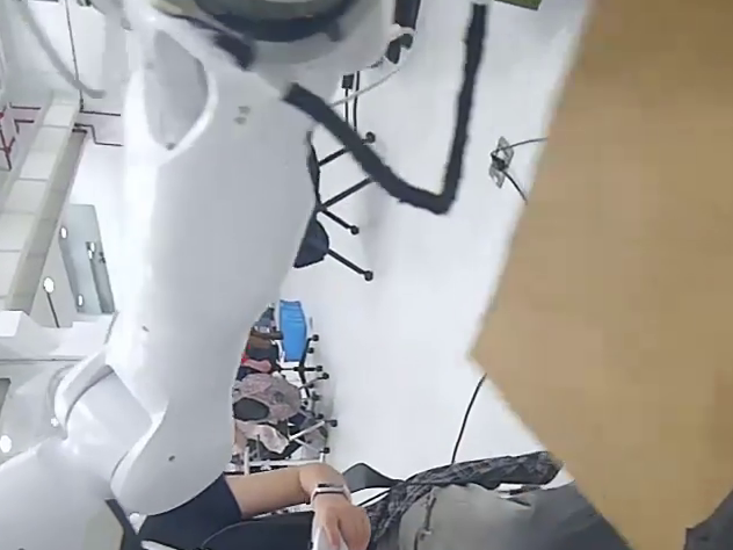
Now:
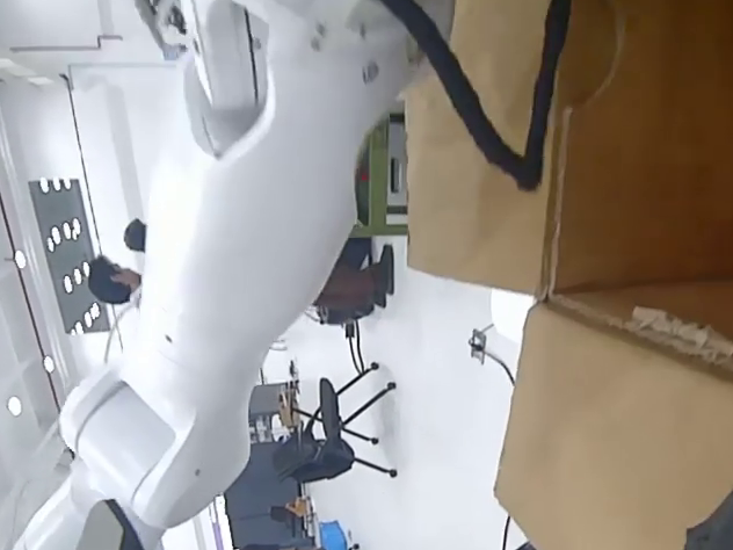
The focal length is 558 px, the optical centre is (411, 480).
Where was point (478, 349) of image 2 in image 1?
[499, 167]
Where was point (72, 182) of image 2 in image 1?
out of view
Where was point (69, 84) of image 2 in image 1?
out of view
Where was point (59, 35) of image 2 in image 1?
out of view
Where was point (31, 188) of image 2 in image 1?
out of view
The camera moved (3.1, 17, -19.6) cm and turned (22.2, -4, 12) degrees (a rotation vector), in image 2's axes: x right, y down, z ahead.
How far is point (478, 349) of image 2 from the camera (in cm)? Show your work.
Match in image 1: (499, 167)
Lens distortion: too large to triangulate
Depth ~ 221.5 cm
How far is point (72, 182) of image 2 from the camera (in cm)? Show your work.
Match in image 1: out of view, so can't triangulate
Depth ~ 555.1 cm
